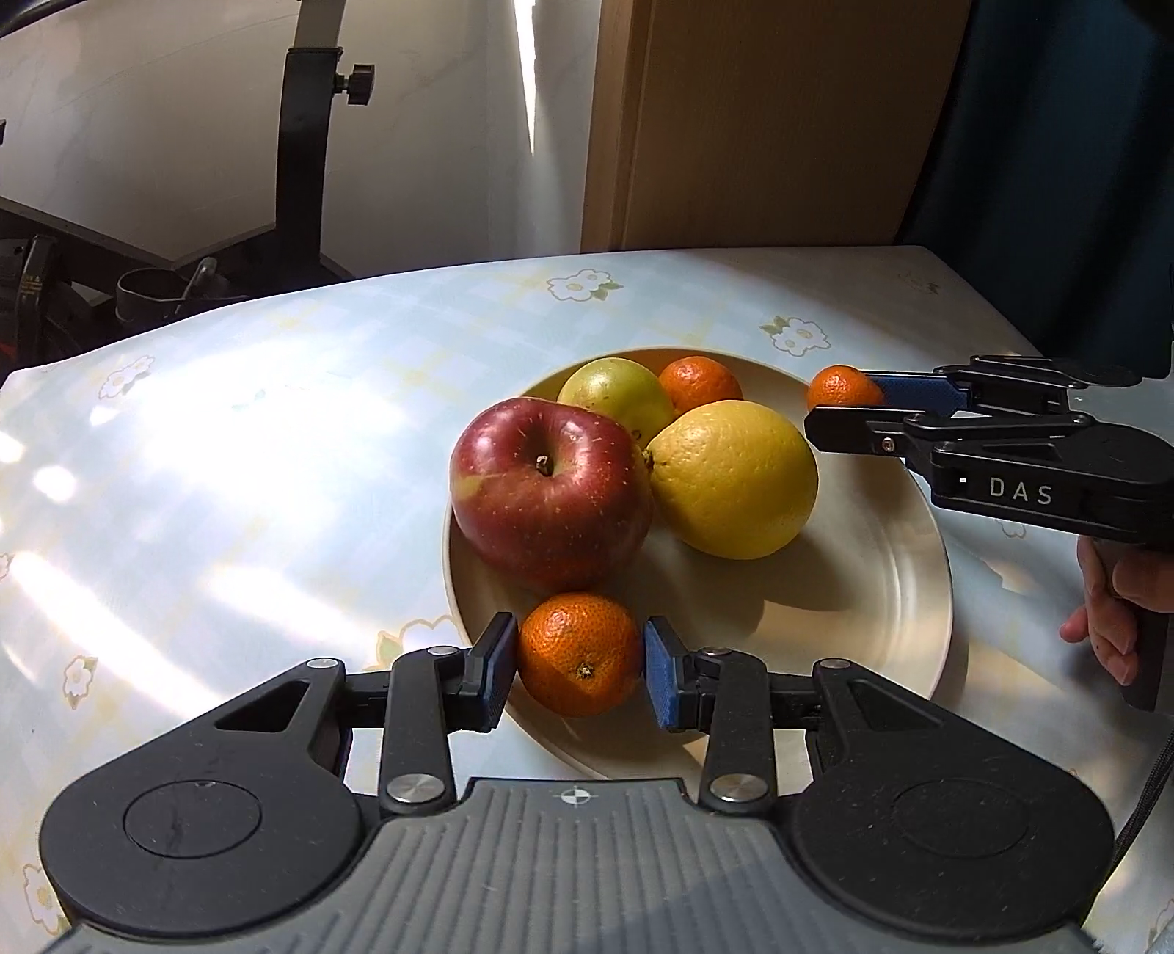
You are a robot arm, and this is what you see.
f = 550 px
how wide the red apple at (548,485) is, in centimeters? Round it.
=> 6
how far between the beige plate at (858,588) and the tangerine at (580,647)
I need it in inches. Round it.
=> 5
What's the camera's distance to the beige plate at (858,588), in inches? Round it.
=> 8
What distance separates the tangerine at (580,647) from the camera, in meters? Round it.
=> 0.14
